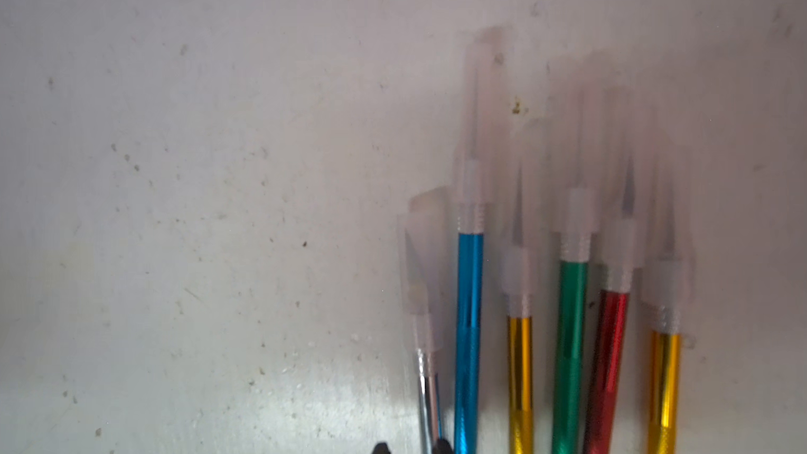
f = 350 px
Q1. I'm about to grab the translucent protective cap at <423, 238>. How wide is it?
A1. About 15 millimetres.

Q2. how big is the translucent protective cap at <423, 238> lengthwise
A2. About 50 millimetres.

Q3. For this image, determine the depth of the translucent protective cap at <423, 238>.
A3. About 118 millimetres.

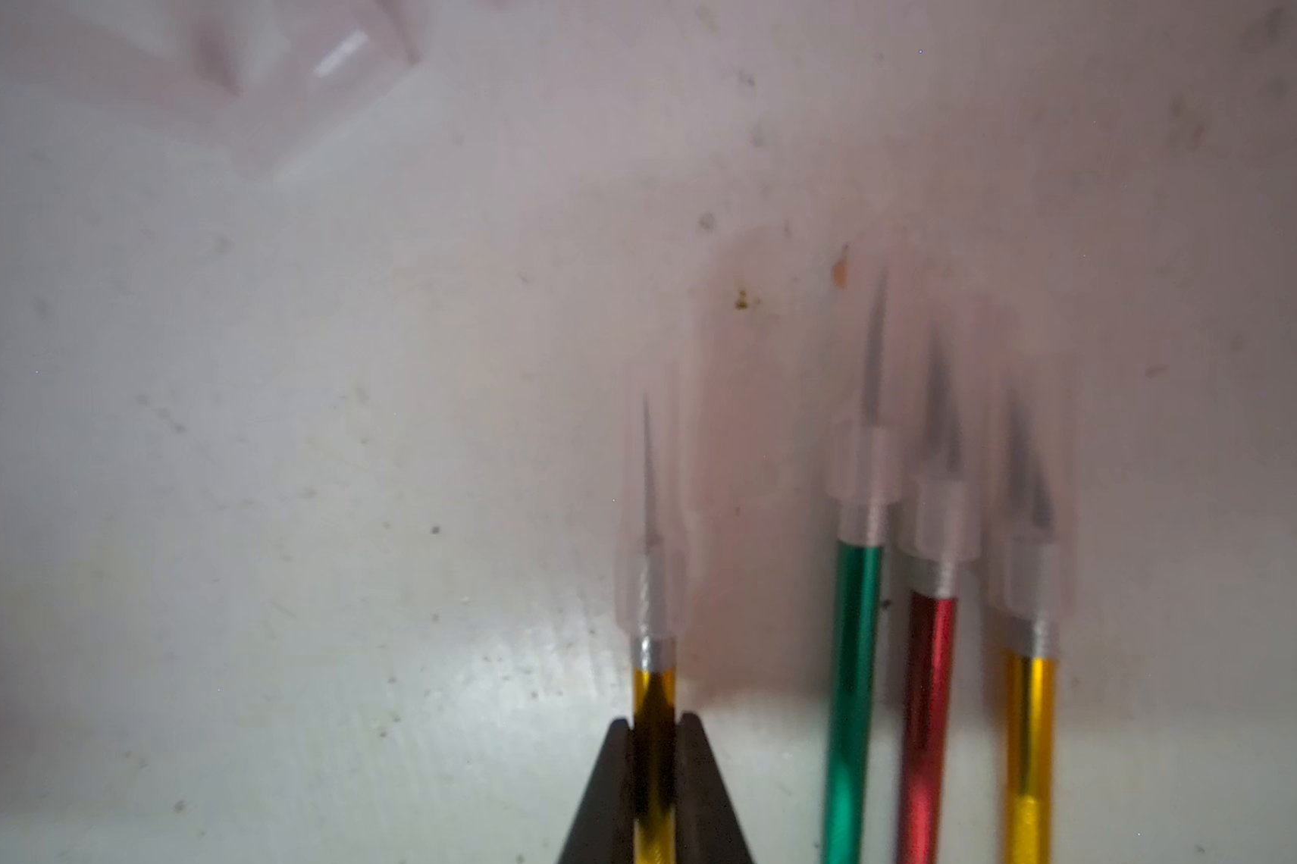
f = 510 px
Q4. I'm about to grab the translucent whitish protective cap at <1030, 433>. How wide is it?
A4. About 16 millimetres.

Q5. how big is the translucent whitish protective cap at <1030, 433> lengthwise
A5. About 45 millimetres.

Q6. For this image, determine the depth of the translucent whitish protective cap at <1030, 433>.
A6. About 89 millimetres.

